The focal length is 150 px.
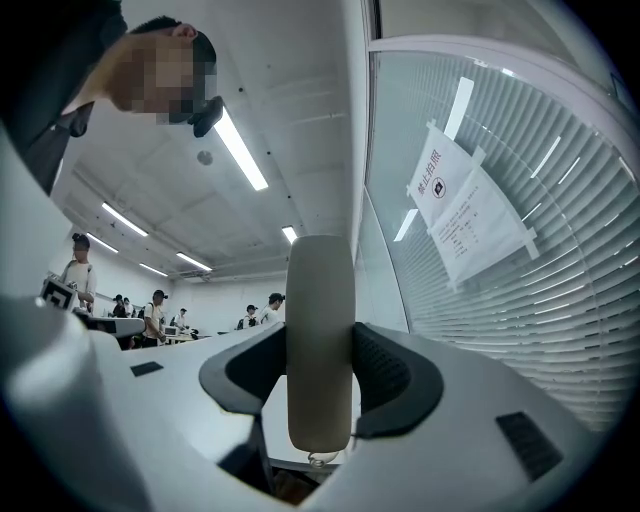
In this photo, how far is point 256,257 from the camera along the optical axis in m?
5.31

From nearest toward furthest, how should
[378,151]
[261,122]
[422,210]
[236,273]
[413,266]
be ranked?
[422,210] < [413,266] < [378,151] < [261,122] < [236,273]

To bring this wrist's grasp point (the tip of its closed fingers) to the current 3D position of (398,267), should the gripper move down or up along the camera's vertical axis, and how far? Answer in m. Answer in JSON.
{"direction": "down", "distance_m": 0.052}

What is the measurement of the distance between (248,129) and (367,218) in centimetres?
211.5

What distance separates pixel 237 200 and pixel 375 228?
2998 mm

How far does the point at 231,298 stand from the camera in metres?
4.83

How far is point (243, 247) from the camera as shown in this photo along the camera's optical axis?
472.2 centimetres

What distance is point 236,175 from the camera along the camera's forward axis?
7.979ft

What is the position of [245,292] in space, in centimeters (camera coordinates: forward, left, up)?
(488.9, 259.1, -145.2)

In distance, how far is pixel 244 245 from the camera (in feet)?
15.21

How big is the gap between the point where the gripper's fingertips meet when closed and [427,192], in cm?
61.9

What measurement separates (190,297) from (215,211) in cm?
435.8

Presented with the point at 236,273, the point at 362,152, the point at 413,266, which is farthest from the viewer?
the point at 236,273

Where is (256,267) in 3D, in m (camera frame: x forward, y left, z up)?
(4.991, 2.179, -0.565)

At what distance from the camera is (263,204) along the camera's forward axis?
125.83 inches

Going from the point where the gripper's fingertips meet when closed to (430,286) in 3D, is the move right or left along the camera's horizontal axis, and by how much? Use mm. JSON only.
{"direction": "right", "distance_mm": 494}

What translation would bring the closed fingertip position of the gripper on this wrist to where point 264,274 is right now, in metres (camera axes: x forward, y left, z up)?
(4.538, 1.750, -0.694)

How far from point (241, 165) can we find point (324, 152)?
4.405 feet

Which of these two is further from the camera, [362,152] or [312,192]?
[312,192]

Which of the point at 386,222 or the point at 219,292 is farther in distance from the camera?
the point at 219,292

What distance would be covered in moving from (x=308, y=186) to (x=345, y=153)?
1.02m

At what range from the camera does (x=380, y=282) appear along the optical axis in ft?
4.57

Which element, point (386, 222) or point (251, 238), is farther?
point (251, 238)

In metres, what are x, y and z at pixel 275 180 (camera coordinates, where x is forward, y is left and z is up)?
(2.666, 0.835, 1.355)

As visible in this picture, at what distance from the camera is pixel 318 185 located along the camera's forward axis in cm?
280.8

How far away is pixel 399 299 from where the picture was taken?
920mm

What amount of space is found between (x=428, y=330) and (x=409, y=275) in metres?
0.31
